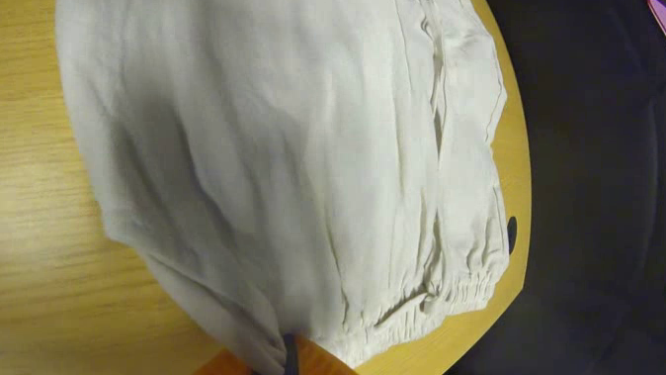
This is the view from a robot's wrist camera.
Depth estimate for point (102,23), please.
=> Close to 0.079 m.
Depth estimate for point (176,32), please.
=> Close to 0.098 m.
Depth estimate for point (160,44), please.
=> Close to 0.095 m.
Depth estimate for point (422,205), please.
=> Close to 0.189 m.
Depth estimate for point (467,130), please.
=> Close to 0.246 m.
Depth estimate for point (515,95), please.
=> Close to 0.424 m.
